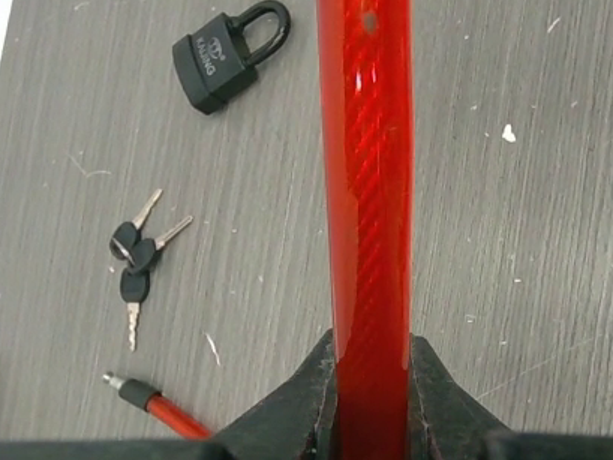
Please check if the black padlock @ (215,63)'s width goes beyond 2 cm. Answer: Yes.
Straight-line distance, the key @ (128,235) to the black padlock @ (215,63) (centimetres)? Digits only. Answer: 14.8
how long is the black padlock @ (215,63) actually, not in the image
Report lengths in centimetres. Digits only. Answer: 8.9
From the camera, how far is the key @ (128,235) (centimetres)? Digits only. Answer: 44.9
